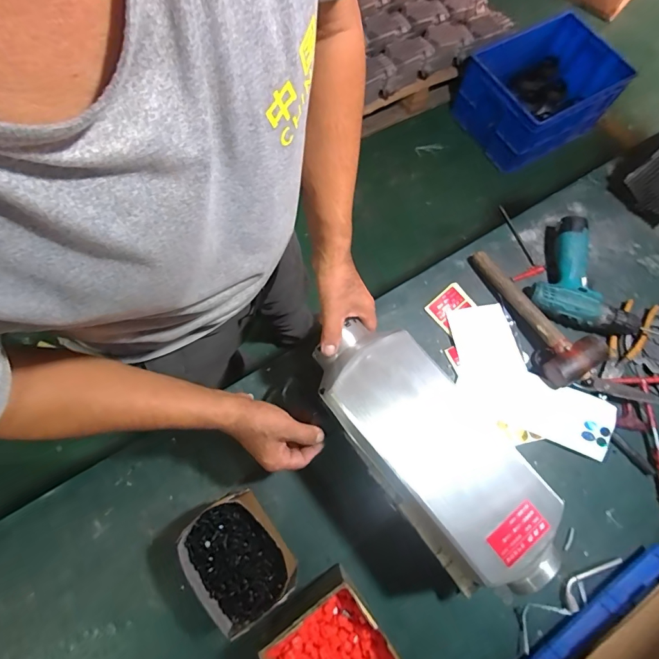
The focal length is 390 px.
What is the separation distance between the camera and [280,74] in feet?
0.79

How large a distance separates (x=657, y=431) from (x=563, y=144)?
161.6 centimetres

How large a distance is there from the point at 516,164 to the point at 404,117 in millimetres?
525

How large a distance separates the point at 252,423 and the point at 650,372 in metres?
0.69

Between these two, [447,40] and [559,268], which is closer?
[559,268]

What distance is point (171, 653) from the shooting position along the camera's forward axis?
0.55 meters

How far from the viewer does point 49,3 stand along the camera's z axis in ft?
0.47

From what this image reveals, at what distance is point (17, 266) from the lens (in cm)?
19.7

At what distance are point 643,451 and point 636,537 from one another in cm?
13.6

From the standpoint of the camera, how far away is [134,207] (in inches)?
8.30

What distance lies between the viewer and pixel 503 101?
1.52m

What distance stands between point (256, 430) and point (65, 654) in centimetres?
43.6

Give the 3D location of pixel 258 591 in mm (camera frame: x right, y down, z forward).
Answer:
(-94, 347, 521)

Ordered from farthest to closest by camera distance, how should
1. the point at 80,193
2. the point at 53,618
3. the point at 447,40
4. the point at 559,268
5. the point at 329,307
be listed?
the point at 447,40 > the point at 559,268 > the point at 53,618 > the point at 329,307 > the point at 80,193

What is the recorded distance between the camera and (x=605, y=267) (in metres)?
0.76

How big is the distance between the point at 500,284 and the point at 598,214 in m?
0.31

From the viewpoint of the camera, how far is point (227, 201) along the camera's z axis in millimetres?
286

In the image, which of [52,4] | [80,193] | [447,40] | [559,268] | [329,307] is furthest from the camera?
[447,40]

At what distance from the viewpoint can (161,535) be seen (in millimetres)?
590

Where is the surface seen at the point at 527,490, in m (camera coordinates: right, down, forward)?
(0.223, 0.181, 0.444)

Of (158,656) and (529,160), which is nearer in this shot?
(158,656)

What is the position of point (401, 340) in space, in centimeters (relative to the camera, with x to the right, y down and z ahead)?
(9.1, 1.3, 49.8)

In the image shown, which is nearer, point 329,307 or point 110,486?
point 329,307
